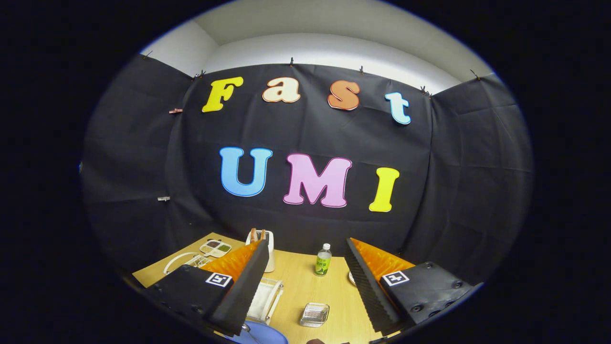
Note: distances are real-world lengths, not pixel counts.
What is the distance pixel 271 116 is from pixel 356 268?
894 millimetres

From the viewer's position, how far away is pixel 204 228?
86.9 centimetres

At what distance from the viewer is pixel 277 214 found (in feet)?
2.73

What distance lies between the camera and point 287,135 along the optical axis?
81.3 cm

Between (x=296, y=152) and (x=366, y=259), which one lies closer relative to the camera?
(x=366, y=259)

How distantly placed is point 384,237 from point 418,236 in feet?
0.91

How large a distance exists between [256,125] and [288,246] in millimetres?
831

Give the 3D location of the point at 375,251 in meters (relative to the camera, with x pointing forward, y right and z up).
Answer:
(0.105, 0.054, -0.068)

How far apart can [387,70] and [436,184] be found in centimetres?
99.8

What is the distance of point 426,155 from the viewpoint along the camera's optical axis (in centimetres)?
81.4

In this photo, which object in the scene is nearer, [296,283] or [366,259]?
[366,259]

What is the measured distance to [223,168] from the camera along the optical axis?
0.81 metres

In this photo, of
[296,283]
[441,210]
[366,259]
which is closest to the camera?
[366,259]

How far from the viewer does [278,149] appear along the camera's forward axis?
2.677ft

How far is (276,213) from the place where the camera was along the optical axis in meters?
0.83

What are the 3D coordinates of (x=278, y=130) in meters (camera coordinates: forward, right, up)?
(0.811, -0.173, 0.303)

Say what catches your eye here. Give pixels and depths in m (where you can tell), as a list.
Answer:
- blue plate (260,335)
- clear glass dish (314,314)
- small green-labelled bottle (323,260): 0.558 m
- white plate (352,279)
- wooden table (305,286): 0.499 m
- white dish rack (268,297)

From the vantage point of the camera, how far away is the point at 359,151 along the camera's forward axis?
822mm
